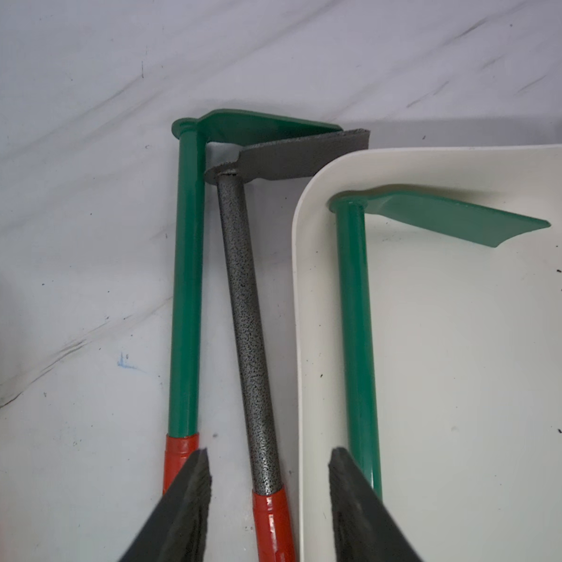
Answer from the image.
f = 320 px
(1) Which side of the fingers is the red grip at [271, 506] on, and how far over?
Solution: right by 1.3 cm
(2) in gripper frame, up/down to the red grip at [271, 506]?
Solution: down by 14.9 cm
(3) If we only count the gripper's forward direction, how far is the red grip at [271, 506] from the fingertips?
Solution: ~7.3 cm
